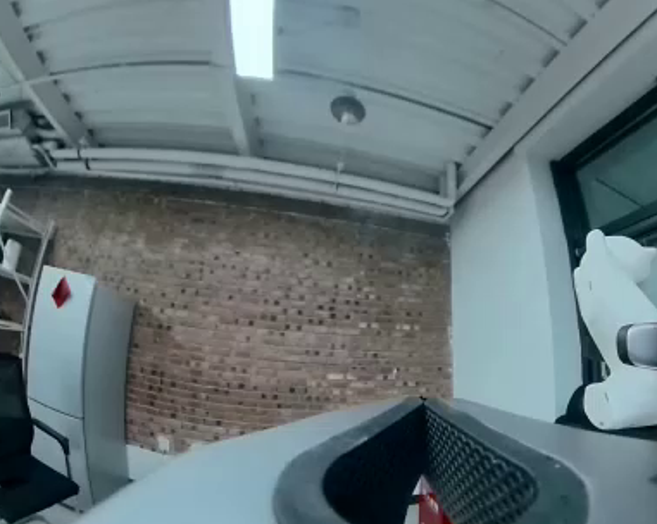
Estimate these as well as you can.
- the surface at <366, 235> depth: 222 centimeters
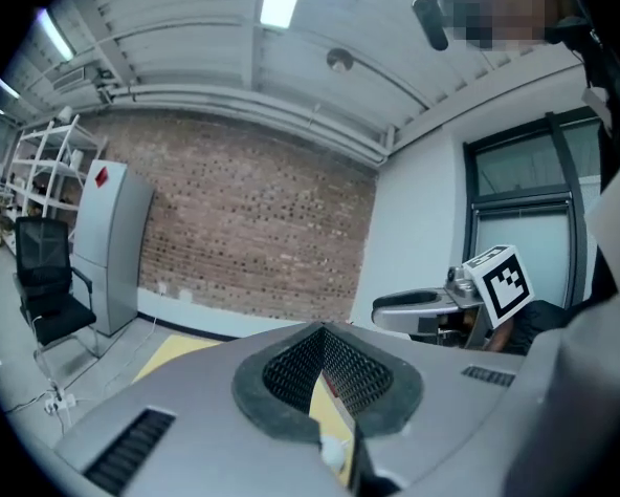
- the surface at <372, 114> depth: 137 centimeters
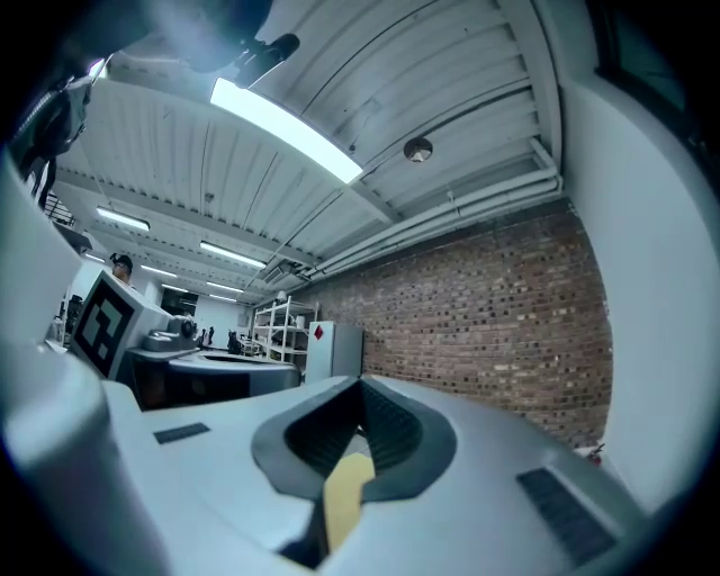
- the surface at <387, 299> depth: 212 centimeters
